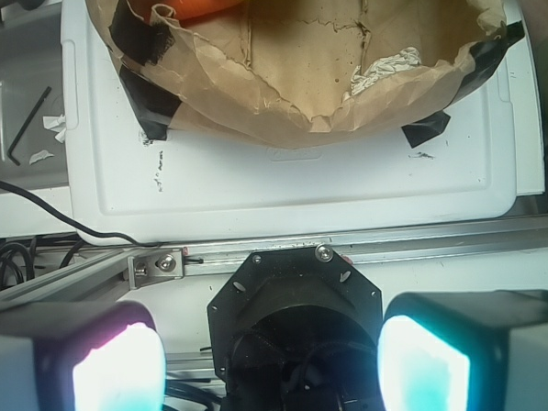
Question: What's the distance between the surface at (x=59, y=92) and the surface at (x=102, y=145)? Reply in plain English.
Answer: Straight line: 7.2 centimetres.

Question: Report the depth value at the surface at (x=532, y=255). Reply in plain English.
Answer: Roughly 28.3 centimetres.

Question: What is the distance between the camera and the surface at (x=59, y=92)? Reply in plain English.
Answer: Roughly 27.1 centimetres.

Question: distance camera the surface at (x=102, y=145)
Reply in plain English.
Answer: Roughly 26.9 centimetres.

